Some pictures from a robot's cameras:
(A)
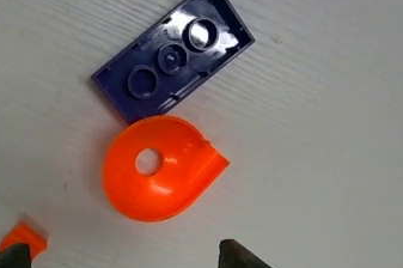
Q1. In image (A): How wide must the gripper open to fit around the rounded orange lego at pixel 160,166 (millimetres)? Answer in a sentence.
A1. In reality, the rounded orange lego at pixel 160,166 is 48 millimetres wide.

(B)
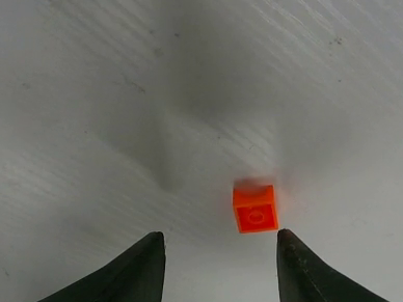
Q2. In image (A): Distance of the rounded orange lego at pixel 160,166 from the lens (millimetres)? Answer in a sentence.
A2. The photo places the rounded orange lego at pixel 160,166 at a depth of 201 millimetres.

